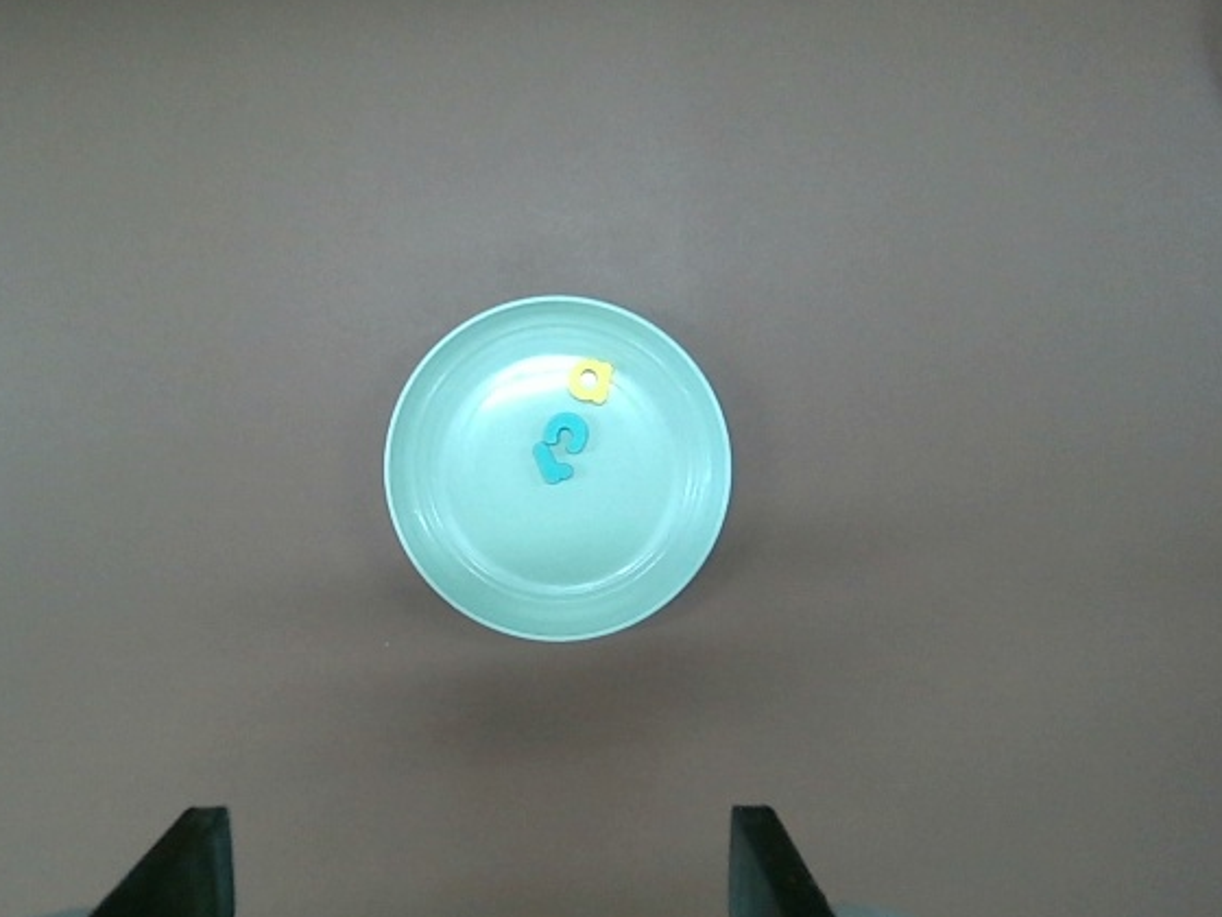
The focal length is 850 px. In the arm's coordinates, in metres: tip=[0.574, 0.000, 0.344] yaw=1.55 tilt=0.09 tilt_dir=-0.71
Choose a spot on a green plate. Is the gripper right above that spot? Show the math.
Green plate: pixel (557, 446)
Where the gripper would land: (551, 520)
Gap right in the image: about 0.004 m
Gap up in the image: about 0.044 m
Image right, in the arm's axes = (cos(yaw), sin(yaw)) = (cos(1.55), sin(1.55)) = (0.021, 1.000)
Image up, in the arm's axes = (-sin(yaw), cos(yaw)) = (-1.000, 0.021)
Move = gap right * image right + gap up * image up = 0.004 * (0.021, 1.000) + 0.044 * (-1.000, 0.021) = (-0.044, 0.005) m
New position = tip + move = (0.574, 0.000) + (-0.044, 0.005) = (0.530, 0.005) m
Length of the move = sqrt((-0.044)^2 + 0.005^2) = 0.044 m
Lined up (within 0.02 m)? 0.044 >= 0.02, so no
